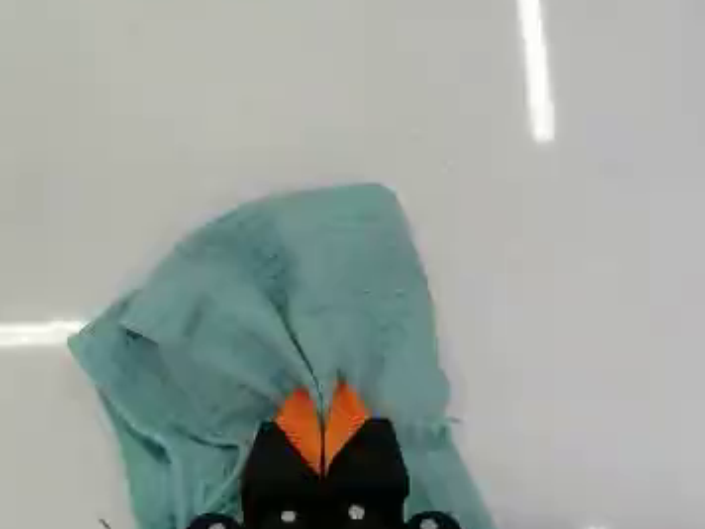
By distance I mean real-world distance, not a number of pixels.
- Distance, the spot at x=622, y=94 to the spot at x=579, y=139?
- approx. 36mm
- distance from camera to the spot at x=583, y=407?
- approx. 219mm
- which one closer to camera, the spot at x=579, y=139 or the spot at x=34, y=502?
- the spot at x=34, y=502
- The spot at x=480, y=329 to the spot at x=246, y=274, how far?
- approx. 112mm
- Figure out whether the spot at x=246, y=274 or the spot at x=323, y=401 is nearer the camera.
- the spot at x=323, y=401
